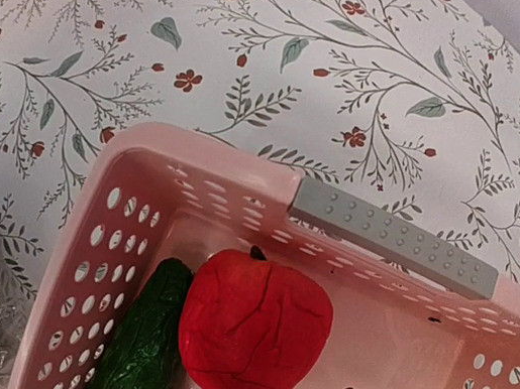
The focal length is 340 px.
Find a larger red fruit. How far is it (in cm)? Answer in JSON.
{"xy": [255, 318], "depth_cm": 11.6}
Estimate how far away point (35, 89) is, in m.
0.210
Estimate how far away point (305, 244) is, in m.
0.145
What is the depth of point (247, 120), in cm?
19.3
